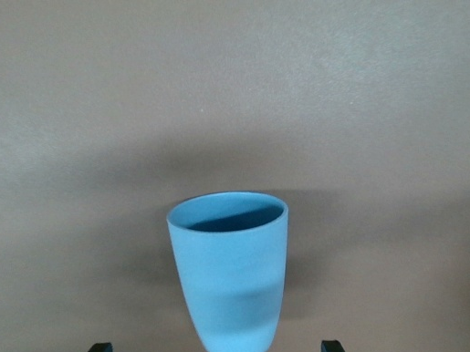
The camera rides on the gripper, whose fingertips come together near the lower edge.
Q1. What's the z-distance of the small light-blue plastic cup at 230,234 from the camera?
[1] 36 centimetres
[2] 20 centimetres
A1. 2

Q2. If I want the fingers aimed exactly at the small light-blue plastic cup at 230,234, how do I shift them without going forward?
[1] right by 0 centimetres, then up by 5 centimetres
[2] right by 0 centimetres, then down by 5 centimetres
A2. 1

